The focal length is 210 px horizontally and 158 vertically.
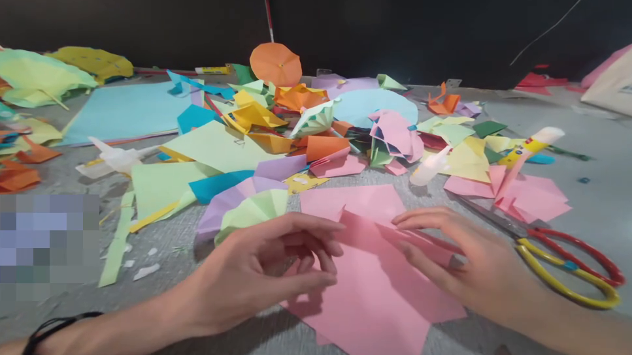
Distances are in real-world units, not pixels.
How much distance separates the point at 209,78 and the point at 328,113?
1.745ft

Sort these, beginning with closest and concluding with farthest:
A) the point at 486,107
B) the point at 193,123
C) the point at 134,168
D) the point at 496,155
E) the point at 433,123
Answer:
1. the point at 134,168
2. the point at 193,123
3. the point at 496,155
4. the point at 433,123
5. the point at 486,107

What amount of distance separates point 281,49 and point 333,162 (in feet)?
1.540

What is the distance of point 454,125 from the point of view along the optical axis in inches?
19.09

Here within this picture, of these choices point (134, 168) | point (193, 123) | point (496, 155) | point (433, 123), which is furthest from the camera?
point (433, 123)

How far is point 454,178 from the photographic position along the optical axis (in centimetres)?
35.2

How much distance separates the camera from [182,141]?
0.337 meters

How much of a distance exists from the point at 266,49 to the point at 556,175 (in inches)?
29.15

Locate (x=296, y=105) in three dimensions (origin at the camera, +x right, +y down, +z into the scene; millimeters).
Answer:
(-39, -196, 421)

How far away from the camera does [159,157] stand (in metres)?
0.374

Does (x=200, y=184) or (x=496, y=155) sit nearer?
(x=200, y=184)

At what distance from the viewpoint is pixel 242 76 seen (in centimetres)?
52.8

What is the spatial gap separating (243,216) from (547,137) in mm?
462

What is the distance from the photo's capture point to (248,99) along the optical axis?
445 millimetres

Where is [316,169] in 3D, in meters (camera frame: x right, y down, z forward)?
(0.002, -0.019, 0.351)

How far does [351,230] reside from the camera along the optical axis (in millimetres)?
275

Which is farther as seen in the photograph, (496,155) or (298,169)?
(496,155)

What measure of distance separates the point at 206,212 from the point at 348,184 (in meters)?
0.202

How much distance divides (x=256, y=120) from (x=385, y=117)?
250 millimetres

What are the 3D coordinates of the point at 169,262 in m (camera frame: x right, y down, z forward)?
(-0.159, 0.123, 0.249)

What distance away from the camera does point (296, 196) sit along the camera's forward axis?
0.316m

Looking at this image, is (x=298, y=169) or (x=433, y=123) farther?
(x=433, y=123)

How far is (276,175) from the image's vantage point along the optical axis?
0.321m
